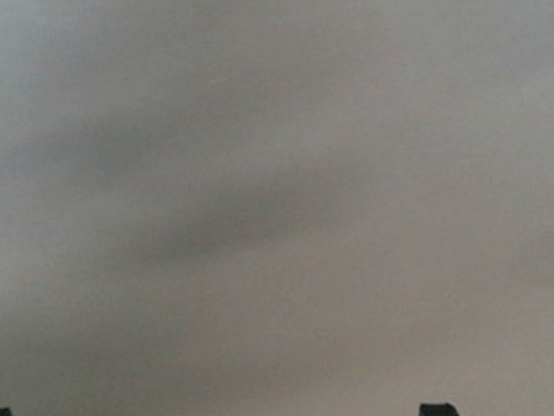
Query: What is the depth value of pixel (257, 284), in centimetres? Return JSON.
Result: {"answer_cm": 34.9}
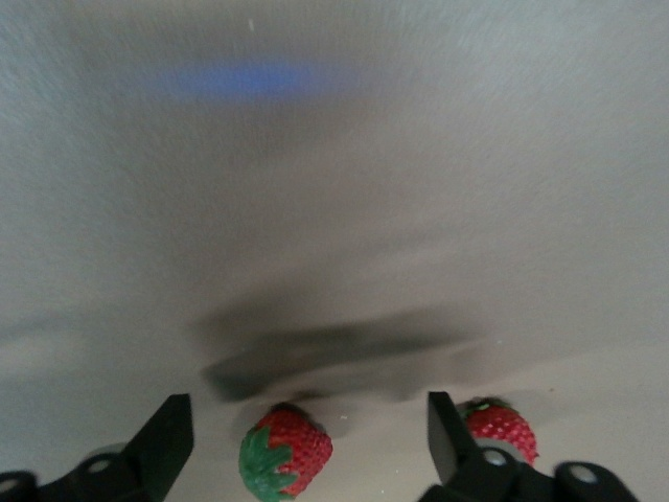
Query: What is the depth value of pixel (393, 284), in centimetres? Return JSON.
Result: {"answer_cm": 13.8}
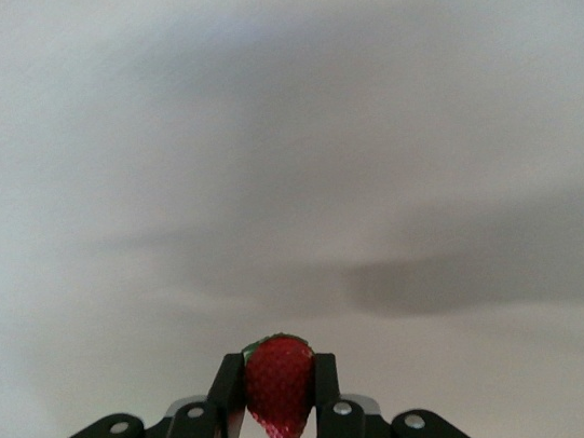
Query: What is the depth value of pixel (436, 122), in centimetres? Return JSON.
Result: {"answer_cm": 15.5}
